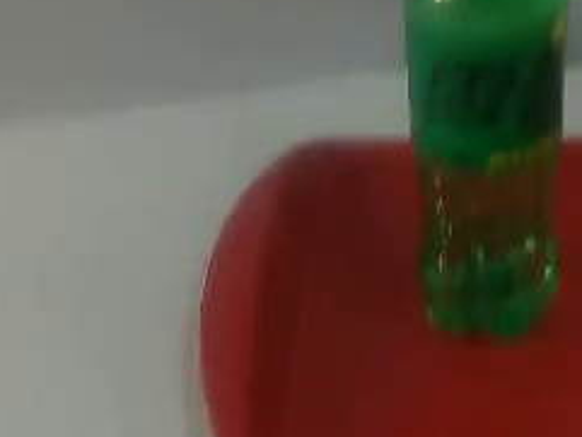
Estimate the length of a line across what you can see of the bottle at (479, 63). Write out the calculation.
Physical size ≈ 5.7 cm
Endpoints: (409, 63), (563, 63)
Size in pixels = 563 − 409 = 154 px
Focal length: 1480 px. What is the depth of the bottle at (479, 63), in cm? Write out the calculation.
Distance from the camera = focal length × physical size ÷ size in pixels = 1480 × 5.7 ÷ 154 = 54.8 cm
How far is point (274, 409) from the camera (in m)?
0.590
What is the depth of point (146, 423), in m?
0.600
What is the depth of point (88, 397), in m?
0.611
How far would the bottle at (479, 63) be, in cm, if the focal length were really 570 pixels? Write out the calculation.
Distance from the camera = focal length × physical size ÷ size in pixels = 570 × 5.7 ÷ 154 = 21.1 cm
